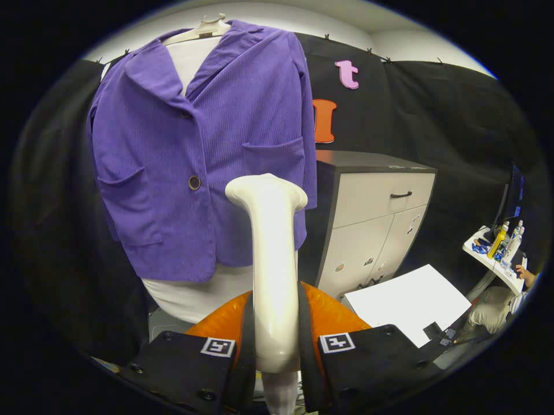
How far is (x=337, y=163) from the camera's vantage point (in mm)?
388

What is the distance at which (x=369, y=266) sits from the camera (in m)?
0.616

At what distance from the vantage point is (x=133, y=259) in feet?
0.989

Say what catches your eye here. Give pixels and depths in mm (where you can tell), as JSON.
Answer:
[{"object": "white shirt", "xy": [192, 297], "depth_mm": 375}, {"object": "pale hanger", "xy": [203, 29]}, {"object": "white garment steamer", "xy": [270, 248], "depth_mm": 130}, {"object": "purple corduroy jacket", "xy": [203, 155], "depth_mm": 259}, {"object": "white table", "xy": [411, 302], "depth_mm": 494}, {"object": "dark button", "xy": [194, 183], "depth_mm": 274}]

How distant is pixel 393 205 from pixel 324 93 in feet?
2.747

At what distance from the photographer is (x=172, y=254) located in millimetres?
313

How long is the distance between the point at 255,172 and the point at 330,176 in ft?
0.534

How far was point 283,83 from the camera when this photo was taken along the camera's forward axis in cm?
26.5

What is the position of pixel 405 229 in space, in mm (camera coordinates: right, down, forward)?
(498, 90, 605)

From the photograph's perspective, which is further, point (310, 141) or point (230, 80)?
point (310, 141)

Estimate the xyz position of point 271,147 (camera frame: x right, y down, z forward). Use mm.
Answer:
(-9, -113, 294)

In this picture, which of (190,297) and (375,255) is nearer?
(190,297)

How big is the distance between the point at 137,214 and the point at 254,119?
0.908 ft

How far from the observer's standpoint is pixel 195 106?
0.231 m

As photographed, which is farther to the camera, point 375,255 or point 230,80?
point 375,255

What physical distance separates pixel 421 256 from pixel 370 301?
0.992 meters

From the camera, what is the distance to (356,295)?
57.5 centimetres

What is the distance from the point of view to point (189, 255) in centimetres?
31.6
